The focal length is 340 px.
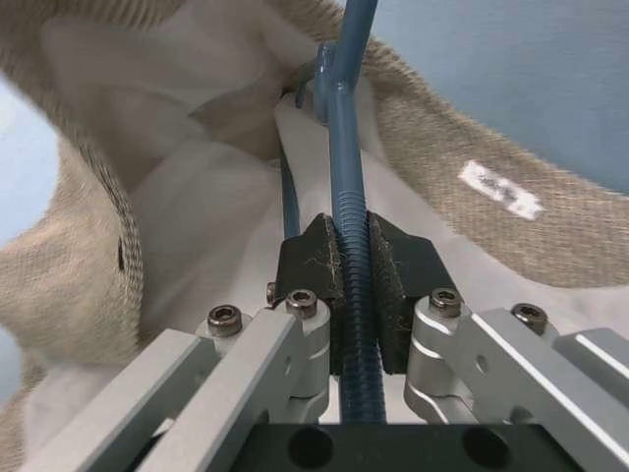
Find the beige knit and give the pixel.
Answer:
(87, 275)

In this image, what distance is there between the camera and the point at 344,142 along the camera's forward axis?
0.501 feet

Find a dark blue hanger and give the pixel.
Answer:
(352, 246)

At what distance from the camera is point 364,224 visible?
0.134 m

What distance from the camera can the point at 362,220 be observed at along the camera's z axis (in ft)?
0.442
